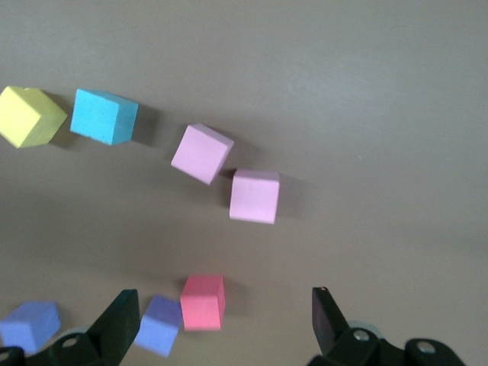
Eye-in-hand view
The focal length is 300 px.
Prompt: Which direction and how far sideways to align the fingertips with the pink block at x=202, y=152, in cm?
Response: The off-center distance of the pink block at x=202, y=152 from the gripper centerline is 4.4 cm to the left.

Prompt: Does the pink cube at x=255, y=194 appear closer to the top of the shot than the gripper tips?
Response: Yes.

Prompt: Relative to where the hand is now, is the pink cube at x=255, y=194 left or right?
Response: The lateral correction needed for the pink cube at x=255, y=194 is to the right.

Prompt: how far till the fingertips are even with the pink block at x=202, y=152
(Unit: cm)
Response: Counting only the direction the gripper points, the pink block at x=202, y=152 is ahead of the jaw tips by 23.7 cm.

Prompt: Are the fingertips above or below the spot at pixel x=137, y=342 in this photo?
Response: In the photo, the fingertips are above the spot at pixel x=137, y=342.

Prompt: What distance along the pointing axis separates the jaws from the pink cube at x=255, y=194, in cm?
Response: Measured along the approach axis, the fingertips are short of the pink cube at x=255, y=194 by 24.3 cm.

